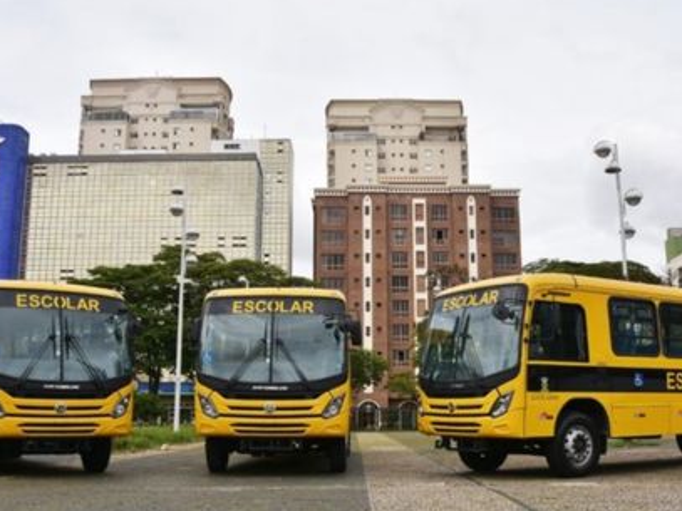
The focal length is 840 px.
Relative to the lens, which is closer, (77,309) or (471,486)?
(471,486)

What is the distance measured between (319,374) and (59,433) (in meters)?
3.73

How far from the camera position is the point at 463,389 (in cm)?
1165

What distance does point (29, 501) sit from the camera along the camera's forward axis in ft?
29.1

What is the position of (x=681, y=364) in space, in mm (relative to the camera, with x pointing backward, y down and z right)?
(-13033, 1734, 5411)

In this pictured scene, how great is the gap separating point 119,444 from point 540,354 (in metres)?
13.2

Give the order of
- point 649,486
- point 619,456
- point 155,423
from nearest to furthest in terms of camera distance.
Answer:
1. point 649,486
2. point 619,456
3. point 155,423

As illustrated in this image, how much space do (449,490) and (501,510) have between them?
208 centimetres

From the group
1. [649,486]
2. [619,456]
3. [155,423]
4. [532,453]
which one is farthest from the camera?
[155,423]

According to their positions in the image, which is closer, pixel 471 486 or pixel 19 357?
pixel 471 486

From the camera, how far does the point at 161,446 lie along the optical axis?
23.5 meters

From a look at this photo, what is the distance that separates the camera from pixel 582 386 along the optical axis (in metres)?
11.7

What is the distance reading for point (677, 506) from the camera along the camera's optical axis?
780 cm

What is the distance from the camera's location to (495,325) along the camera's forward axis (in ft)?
38.4

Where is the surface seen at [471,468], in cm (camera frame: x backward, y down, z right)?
(-1345, 346, 212)

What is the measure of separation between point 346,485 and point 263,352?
262 centimetres

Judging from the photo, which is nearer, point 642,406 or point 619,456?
point 642,406

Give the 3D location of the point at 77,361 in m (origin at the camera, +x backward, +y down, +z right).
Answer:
(-12.47, 1.56, -3.86)

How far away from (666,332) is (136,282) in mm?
36106

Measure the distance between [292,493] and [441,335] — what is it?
153 inches

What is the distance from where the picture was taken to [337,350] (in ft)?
41.5

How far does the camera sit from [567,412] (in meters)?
11.6

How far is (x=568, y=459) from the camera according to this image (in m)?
11.4
